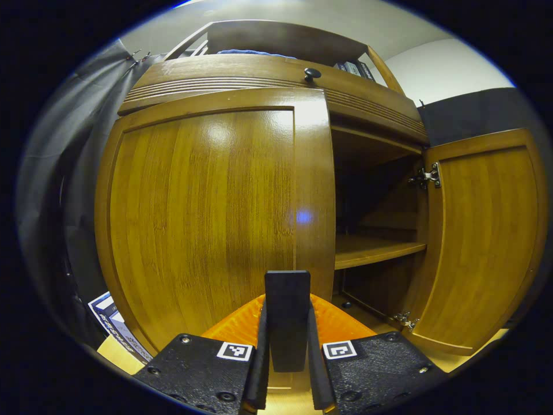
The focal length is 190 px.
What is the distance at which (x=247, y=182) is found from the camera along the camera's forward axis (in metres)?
0.155

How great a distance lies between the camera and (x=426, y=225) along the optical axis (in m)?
0.278

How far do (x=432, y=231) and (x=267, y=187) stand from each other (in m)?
0.334

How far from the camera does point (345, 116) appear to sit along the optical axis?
0.722 feet

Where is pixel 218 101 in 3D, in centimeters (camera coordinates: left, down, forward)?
(6.1, -12.2, 15.1)

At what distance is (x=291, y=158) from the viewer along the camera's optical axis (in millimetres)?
156

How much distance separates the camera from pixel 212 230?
0.151m

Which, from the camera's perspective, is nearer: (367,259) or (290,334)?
(290,334)

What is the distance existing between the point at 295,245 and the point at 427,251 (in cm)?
31.7

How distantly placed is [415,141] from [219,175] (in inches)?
13.85

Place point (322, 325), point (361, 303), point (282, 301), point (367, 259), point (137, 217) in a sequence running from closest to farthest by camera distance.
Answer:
point (322, 325) → point (282, 301) → point (137, 217) → point (367, 259) → point (361, 303)

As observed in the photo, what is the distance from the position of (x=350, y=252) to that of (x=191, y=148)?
0.953 ft

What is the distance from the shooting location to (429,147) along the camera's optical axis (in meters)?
0.263

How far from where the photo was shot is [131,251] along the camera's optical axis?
0.145 m

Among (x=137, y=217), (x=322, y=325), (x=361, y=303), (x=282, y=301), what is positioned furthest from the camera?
(x=361, y=303)

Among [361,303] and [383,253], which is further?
[361,303]

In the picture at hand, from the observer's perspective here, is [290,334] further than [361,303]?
No

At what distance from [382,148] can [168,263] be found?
382 millimetres

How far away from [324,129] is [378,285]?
0.489 m

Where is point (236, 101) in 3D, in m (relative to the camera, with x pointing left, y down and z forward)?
(0.041, -0.119, 0.152)

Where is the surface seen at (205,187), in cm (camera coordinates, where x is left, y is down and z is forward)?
(6.2, -2.0, 15.4)

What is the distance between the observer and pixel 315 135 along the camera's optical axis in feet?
0.489

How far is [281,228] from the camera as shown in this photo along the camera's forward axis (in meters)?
0.152
